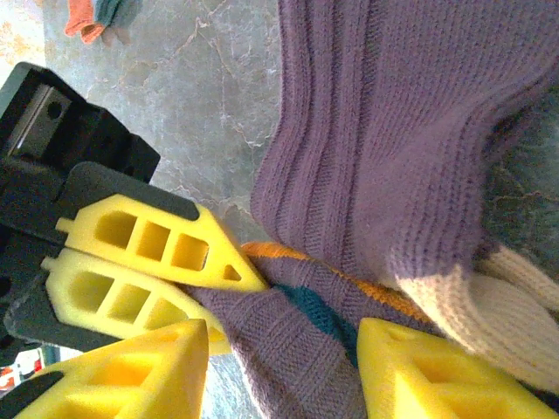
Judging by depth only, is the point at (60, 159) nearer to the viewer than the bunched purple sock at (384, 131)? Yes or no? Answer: No.
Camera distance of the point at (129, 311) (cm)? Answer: 10.6
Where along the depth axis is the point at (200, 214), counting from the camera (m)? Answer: 0.111
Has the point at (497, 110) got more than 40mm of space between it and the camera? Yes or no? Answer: Yes.
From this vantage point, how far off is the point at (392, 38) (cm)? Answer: 9.1
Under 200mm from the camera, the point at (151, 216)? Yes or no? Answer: Yes.
